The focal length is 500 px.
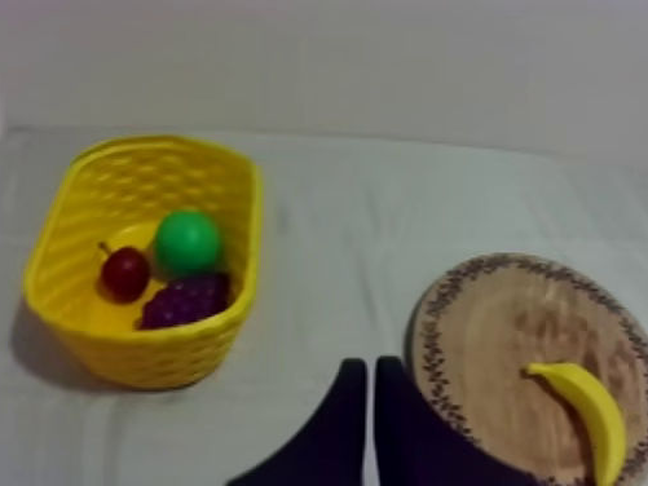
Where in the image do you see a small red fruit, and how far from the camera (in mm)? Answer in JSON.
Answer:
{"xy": [123, 272], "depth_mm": 469}

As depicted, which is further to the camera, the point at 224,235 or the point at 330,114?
the point at 330,114

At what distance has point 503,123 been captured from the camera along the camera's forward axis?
0.732m

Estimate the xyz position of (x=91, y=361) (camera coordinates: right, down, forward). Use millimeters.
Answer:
(-199, 99, 384)

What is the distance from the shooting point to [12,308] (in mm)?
470

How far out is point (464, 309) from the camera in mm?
540

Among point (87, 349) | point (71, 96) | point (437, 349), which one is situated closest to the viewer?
point (87, 349)

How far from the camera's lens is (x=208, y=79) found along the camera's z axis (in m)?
0.648

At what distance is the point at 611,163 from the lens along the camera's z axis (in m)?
0.805

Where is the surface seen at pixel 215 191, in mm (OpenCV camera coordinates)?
(-117, -55, 529)

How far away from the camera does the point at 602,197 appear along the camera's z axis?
29.01 inches

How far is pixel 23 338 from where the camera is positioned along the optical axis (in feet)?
1.472

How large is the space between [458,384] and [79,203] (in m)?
0.427

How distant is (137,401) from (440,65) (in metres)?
0.568

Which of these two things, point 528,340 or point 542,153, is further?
point 542,153

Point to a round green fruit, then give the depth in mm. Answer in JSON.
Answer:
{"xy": [189, 242], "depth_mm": 485}

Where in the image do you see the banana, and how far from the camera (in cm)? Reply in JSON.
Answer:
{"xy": [583, 406], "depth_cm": 45.1}

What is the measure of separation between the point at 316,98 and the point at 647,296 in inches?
21.57

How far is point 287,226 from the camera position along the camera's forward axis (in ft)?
1.995

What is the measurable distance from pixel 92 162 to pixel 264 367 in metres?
0.280
